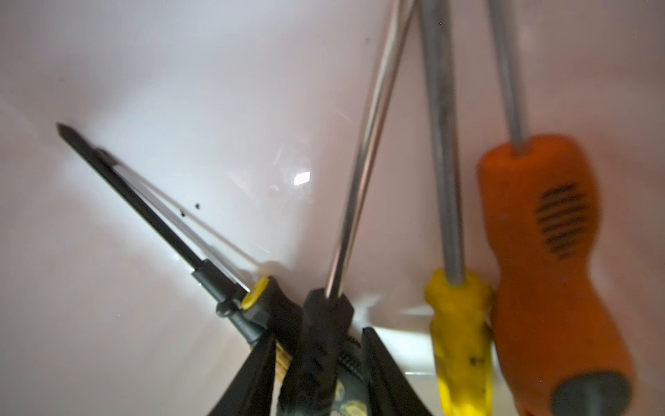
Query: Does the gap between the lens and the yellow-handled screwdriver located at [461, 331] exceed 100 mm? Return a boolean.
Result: False
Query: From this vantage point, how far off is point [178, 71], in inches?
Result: 2.8 in
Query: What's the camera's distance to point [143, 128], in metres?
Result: 0.081 m
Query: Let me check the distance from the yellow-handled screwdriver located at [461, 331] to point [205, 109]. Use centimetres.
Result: 10.7 cm
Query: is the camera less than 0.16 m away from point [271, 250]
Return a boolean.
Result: True
